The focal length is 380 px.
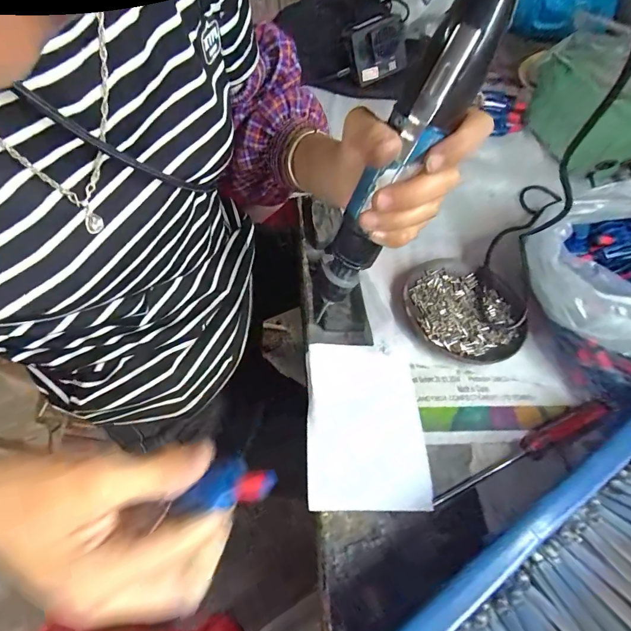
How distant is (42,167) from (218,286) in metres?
0.232

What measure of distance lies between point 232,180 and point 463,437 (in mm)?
336

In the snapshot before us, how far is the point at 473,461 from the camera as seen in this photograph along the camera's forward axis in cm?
34.6

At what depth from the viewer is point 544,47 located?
0.594 m

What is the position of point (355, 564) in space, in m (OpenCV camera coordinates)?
(0.026, 0.175, 0.290)

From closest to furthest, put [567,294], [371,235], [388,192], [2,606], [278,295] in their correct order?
[388,192] → [371,235] → [567,294] → [278,295] → [2,606]

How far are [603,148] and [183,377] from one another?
59.2 centimetres

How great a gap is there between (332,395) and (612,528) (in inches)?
8.10

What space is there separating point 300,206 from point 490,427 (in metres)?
0.296

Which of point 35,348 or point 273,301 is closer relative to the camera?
point 35,348

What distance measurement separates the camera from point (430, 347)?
14.65 inches

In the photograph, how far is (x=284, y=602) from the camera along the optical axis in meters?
0.772

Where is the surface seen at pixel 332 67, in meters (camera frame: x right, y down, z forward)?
(0.025, -0.404, 0.598)

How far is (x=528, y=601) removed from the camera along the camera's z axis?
253 millimetres

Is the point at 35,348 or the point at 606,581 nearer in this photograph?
the point at 606,581

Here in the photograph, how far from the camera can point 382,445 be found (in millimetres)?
336

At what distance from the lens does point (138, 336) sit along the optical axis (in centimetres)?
36.4

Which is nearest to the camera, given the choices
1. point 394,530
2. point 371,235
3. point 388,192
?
point 388,192

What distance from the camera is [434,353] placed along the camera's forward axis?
37.2 cm

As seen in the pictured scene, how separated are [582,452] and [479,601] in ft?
0.535

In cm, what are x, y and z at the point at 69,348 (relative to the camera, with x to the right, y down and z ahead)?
(-21.6, 2.8, 32.1)

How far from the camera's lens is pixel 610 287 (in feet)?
1.144
